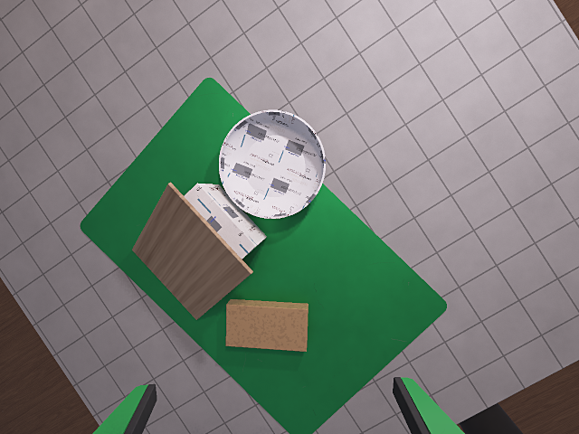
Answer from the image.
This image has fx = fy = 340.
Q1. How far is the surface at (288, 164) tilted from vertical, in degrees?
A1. 90 deg

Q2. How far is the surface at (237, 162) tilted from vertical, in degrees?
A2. 57 deg

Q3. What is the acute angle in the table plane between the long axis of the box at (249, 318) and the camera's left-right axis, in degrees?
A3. 2 deg

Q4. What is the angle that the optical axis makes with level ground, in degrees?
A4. 83 deg

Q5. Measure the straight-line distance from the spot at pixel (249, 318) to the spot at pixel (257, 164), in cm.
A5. 20cm

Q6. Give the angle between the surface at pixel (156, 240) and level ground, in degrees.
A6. 34 deg

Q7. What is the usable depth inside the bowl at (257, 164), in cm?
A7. 3cm

